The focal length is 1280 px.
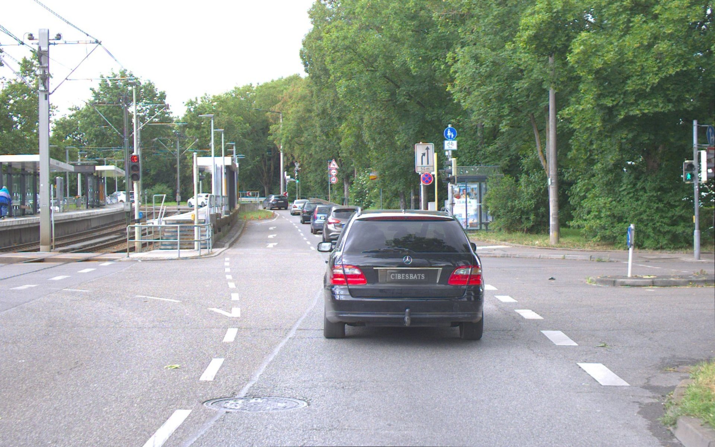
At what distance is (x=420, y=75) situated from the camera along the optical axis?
198 feet

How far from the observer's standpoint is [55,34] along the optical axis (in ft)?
143

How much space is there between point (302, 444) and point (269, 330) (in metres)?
7.20

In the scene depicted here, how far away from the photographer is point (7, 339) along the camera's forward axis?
14298 mm

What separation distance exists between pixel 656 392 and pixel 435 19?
152ft

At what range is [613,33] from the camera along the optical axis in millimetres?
38304

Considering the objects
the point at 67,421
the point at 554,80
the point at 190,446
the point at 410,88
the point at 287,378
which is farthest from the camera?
the point at 410,88

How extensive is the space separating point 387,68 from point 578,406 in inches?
1963

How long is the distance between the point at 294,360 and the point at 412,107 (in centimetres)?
4946

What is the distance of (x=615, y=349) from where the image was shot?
45.7 feet

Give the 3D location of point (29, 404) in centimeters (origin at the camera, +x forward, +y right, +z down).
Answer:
(979, -250, 141)

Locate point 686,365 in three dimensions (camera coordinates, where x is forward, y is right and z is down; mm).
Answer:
(12801, 3325, 1457)

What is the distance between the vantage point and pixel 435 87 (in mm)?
59235

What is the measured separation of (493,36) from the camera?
44153 millimetres

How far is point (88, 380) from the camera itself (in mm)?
11224

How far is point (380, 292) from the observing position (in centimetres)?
1301

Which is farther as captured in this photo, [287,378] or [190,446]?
[287,378]

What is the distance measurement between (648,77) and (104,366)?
26064 mm

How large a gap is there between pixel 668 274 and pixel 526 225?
1917cm

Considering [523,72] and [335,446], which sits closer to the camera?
[335,446]

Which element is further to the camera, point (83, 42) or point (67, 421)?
point (83, 42)

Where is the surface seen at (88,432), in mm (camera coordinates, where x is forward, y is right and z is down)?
(8609, -1796, 1429)

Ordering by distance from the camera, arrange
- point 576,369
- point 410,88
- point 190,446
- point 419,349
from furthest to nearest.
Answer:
point 410,88
point 419,349
point 576,369
point 190,446
